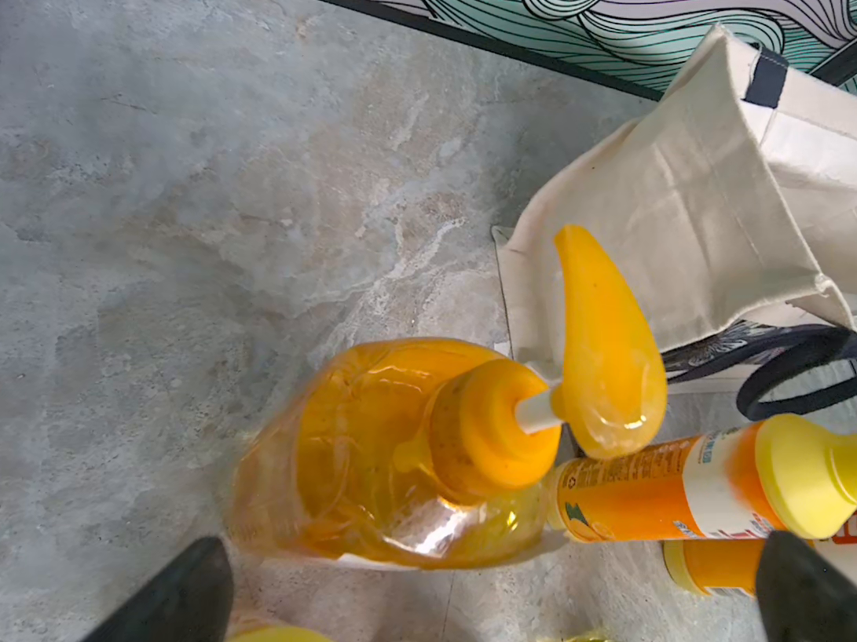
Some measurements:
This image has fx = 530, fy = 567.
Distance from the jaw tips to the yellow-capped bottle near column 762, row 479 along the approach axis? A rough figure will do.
Around 12 centimetres

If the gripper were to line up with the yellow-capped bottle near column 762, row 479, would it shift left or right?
Right

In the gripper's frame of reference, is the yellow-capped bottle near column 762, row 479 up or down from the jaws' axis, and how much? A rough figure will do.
Down: 12 centimetres

